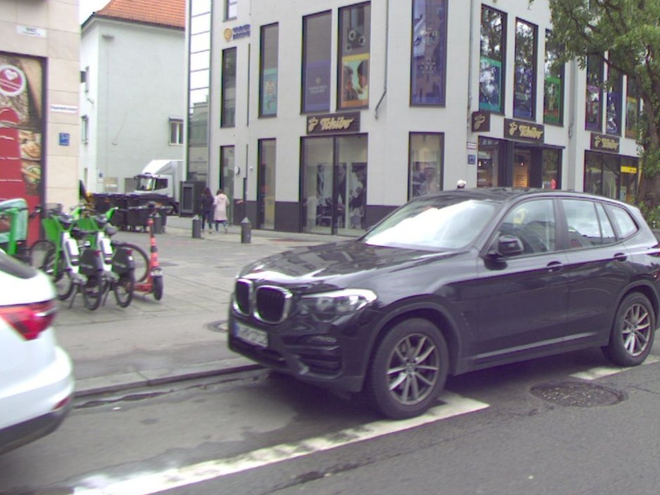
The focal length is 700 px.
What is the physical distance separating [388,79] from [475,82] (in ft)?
9.62

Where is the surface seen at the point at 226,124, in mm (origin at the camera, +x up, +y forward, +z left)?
(5448, 32550, 4657)

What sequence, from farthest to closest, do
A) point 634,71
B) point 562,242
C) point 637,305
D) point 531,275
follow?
point 634,71
point 637,305
point 562,242
point 531,275

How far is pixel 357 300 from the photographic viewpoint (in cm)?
488

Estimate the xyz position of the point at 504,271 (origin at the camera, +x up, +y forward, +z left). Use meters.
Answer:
(-0.19, 5.69, -1.44)

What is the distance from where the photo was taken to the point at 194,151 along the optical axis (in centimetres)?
4041

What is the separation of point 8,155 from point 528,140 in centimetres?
1707

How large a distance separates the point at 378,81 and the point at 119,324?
55.0 feet

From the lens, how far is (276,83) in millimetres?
27165

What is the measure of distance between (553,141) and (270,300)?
23.5m

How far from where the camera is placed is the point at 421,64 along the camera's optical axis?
2242 cm

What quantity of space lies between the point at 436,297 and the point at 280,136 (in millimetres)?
22374

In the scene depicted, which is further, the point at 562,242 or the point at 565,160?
the point at 565,160

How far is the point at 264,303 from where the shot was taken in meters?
5.21

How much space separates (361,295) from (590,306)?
249 centimetres

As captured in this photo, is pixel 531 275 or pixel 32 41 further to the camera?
pixel 32 41

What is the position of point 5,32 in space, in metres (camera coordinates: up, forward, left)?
(4.16, 14.58, 6.46)

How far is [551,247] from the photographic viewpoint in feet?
20.1

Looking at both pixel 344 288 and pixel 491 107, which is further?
pixel 491 107

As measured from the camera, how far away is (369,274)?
186 inches

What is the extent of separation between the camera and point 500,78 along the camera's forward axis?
2385 centimetres

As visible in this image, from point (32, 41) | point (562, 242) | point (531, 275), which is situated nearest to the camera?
point (531, 275)

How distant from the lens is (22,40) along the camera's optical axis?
48.4ft
